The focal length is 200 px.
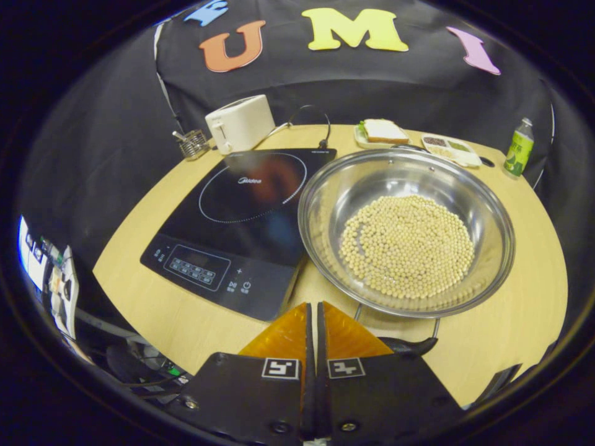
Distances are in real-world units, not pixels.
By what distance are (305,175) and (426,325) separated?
0.301 m

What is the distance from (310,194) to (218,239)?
0.140 meters

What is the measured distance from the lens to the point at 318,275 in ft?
0.797

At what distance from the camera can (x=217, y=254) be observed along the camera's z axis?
235 millimetres

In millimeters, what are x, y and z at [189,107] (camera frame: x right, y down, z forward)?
(-515, -609, 672)

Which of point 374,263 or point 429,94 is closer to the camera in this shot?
point 374,263

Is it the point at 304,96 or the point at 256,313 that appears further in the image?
the point at 304,96

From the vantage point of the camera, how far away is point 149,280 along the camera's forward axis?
0.901 feet

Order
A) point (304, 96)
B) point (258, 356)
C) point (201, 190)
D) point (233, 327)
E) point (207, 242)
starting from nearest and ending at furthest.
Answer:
point (258, 356), point (233, 327), point (207, 242), point (201, 190), point (304, 96)

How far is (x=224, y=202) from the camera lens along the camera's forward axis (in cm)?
30.3

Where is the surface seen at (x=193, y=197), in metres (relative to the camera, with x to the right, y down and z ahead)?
(-0.195, -0.054, 0.333)

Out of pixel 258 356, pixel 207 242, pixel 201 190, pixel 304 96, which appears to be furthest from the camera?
pixel 304 96

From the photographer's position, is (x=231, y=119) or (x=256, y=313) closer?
(x=256, y=313)

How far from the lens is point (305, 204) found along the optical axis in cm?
24.2

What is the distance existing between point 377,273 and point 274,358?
178 mm

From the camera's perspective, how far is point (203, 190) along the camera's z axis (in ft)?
1.121

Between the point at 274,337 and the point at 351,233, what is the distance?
19.1 cm

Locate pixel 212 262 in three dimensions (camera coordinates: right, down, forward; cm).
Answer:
(-10.6, 5.5, 22.8)

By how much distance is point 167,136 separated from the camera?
0.665 meters

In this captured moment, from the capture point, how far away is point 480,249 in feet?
0.595

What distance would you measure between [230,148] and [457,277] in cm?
58.9

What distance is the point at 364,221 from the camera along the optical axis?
0.869 ft

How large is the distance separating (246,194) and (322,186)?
4.76 inches
